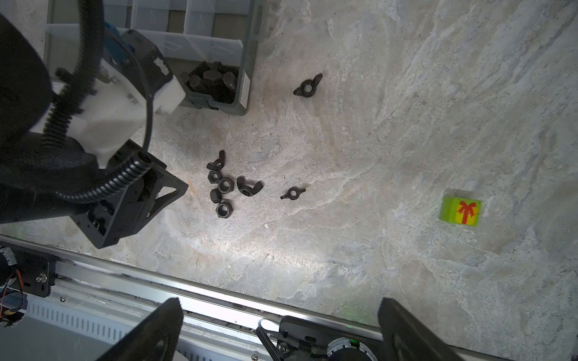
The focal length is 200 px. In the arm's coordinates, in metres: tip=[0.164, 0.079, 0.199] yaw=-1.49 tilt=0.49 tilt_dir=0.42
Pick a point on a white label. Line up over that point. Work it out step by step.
White label: pixel (245, 78)
Spot straight below the gripper: (305, 227)
Gap right in the image ≈ -0.076 m
Gap up in the image ≈ 0.181 m
Image right, in the arm's axes = (cos(yaw), sin(yaw)) = (cos(-1.49), sin(-1.49)) = (0.081, -0.997)
Image up, in the arm's axes = (-sin(yaw), cos(yaw)) = (0.997, 0.081)
Move = gap right × image right + gap up × image up = -0.076 × (0.081, -0.997) + 0.181 × (0.997, 0.081) = (0.174, 0.090) m
New position = tip + move = (0.164, 0.079) + (0.174, 0.090) = (0.338, 0.169) m
Length of the move = √(0.174² + 0.090²) = 0.196 m
Lined up to begin with (within 0.02 m)? 0.196 ≥ 0.02, so no
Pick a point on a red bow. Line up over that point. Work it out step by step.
Red bow: pixel (466, 209)
Spot straight below the gripper: (305, 227)
Gap right in the image ≈ 0.187 m
Gap up in the image ≈ 0.031 m
Image right, in the arm's axes = (cos(yaw), sin(yaw)) = (cos(-1.49), sin(-1.49)) = (0.081, -0.997)
Image up, in the arm's axes = (-sin(yaw), cos(yaw)) = (0.997, 0.081)
Move = gap right × image right + gap up × image up = 0.187 × (0.081, -0.997) + 0.031 × (0.997, 0.081) = (0.046, -0.184) m
New position = tip + move = (0.164, 0.079) + (0.046, -0.184) = (0.210, -0.105) m
Length of the move = √(0.046² + (-0.184)²) = 0.190 m
Lined up to begin with (within 0.02 m)? 0.190 ≥ 0.02, so no
